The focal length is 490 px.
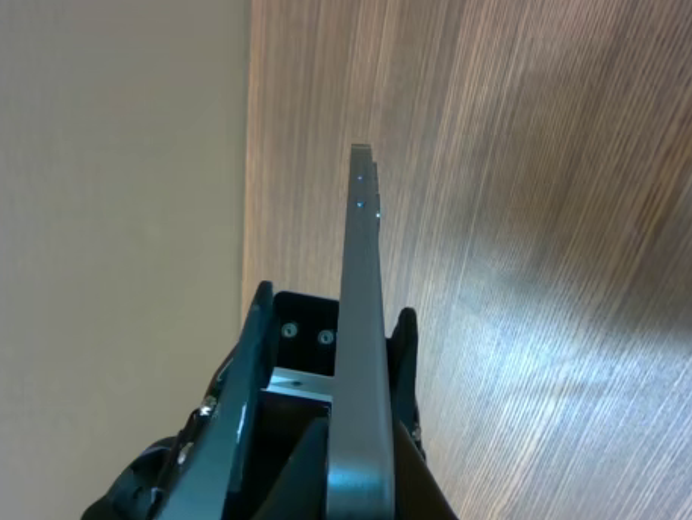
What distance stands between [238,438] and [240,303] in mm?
501

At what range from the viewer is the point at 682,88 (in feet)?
0.794

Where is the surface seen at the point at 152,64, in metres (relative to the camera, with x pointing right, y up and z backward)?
(-0.167, 0.168, -0.426)

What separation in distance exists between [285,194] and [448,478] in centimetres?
31.6

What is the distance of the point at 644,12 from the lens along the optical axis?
0.245 meters

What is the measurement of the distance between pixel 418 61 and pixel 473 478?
347 mm

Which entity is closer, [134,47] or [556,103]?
[556,103]

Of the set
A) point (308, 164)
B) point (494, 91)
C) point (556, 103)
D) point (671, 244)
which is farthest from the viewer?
point (308, 164)

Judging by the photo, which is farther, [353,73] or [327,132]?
[327,132]

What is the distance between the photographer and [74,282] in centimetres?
46.5

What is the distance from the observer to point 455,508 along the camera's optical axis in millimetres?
452

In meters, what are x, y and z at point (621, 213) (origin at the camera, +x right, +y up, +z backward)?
(0.160, 0.027, -0.279)

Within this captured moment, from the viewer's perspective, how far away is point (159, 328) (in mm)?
562

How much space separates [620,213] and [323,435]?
262mm

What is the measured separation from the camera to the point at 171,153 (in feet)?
1.564

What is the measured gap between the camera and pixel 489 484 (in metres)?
0.412

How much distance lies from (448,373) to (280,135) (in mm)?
276

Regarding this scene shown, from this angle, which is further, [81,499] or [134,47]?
[81,499]

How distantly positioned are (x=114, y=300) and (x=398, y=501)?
50.3 centimetres

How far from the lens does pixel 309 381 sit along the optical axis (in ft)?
0.737

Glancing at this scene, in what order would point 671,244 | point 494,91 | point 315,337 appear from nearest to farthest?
point 315,337, point 671,244, point 494,91

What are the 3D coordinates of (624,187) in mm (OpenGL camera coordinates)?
(158, 41, -273)

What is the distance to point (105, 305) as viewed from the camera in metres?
0.500
